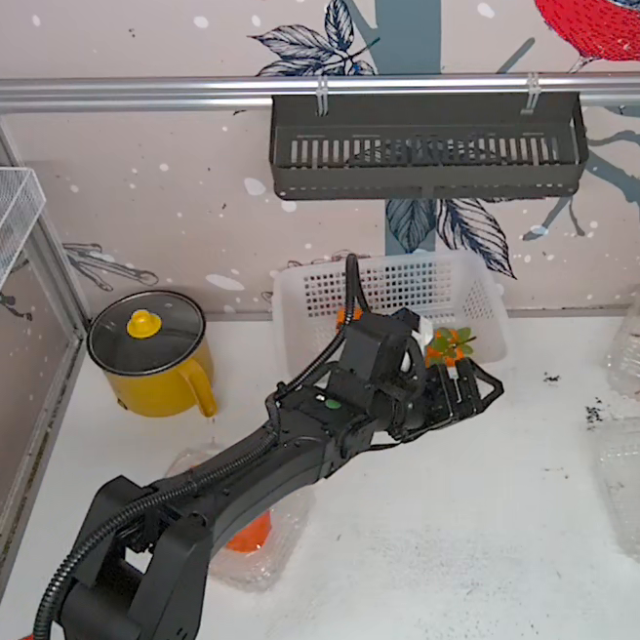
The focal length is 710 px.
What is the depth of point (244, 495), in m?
0.555
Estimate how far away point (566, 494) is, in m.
1.006
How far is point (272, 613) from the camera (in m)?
0.902
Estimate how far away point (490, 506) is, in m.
0.988
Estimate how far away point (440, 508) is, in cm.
98.6
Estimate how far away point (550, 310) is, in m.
1.274
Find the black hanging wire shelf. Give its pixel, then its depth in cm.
(323, 145), 95.3 cm
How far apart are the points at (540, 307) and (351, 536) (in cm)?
55.6
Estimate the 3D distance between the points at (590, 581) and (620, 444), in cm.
22.3
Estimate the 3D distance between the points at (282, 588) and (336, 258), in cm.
55.2
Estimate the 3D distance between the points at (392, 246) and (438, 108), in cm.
28.0
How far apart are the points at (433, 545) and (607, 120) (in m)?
0.647
